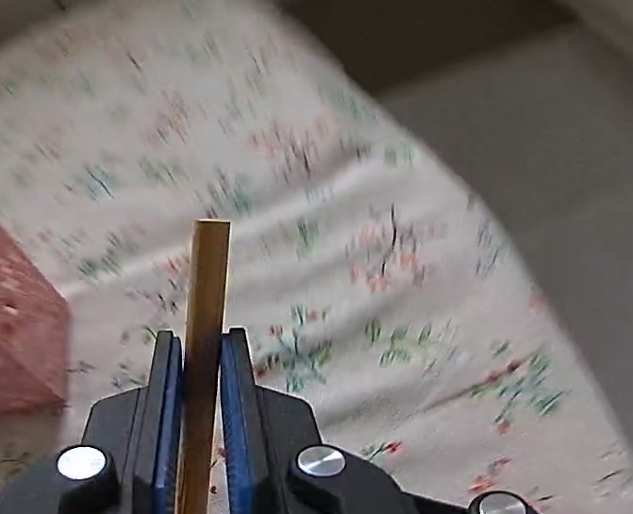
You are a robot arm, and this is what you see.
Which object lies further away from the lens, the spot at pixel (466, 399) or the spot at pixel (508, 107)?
the spot at pixel (508, 107)

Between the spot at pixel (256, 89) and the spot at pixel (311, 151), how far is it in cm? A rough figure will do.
9 cm

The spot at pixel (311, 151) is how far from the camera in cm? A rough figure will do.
36 cm

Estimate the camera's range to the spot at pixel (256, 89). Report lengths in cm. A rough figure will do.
41 cm

